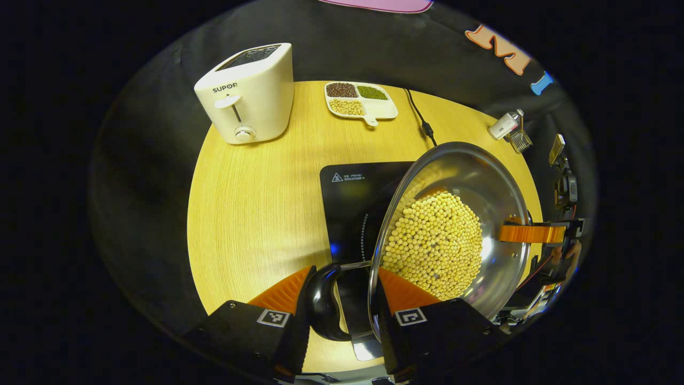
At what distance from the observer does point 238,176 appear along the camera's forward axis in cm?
23.0

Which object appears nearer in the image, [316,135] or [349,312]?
[349,312]

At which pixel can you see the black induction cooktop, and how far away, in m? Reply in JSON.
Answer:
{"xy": [350, 198], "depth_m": 0.199}

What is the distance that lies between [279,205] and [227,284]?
0.525 feet

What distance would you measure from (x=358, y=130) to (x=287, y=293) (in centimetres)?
30.5

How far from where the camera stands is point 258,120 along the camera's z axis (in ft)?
0.652

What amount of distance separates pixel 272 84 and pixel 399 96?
13.87 inches

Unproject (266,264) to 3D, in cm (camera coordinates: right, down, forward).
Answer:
(-10.0, 10.5, 19.5)

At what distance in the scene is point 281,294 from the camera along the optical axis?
0.088m

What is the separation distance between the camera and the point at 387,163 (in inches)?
8.68

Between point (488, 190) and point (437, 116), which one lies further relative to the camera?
point (437, 116)

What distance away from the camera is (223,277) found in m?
0.174

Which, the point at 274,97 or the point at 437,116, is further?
the point at 437,116

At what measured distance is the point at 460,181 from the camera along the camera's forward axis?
0.182 metres

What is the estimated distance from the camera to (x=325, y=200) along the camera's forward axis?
19.4 cm

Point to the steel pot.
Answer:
[497,267]

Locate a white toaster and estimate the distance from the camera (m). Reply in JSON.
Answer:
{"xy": [247, 93], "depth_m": 0.147}

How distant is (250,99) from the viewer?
0.158 meters

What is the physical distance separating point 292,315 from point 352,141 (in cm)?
28.9

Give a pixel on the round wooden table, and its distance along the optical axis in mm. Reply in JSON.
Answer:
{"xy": [240, 214], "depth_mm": 212}

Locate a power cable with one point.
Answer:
(424,124)

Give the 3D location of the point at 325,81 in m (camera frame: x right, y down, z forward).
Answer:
(-0.042, -0.334, 0.345)
